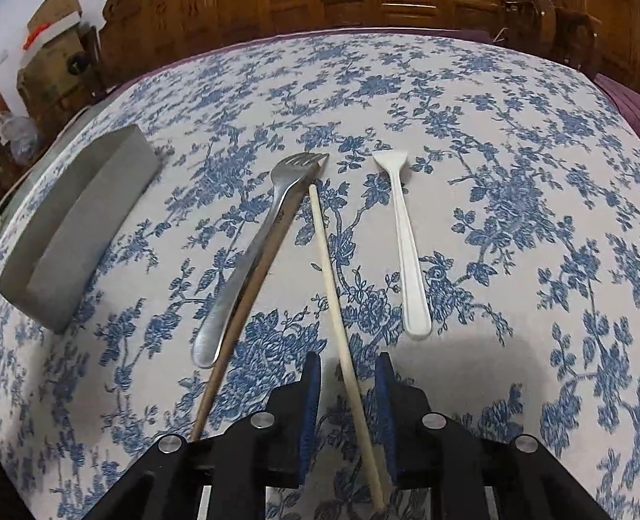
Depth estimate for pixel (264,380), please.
14 centimetres

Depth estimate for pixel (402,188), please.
20 centimetres

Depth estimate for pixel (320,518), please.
10 centimetres

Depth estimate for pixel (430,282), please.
16 centimetres

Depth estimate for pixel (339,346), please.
14 centimetres

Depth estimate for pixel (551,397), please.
11 centimetres

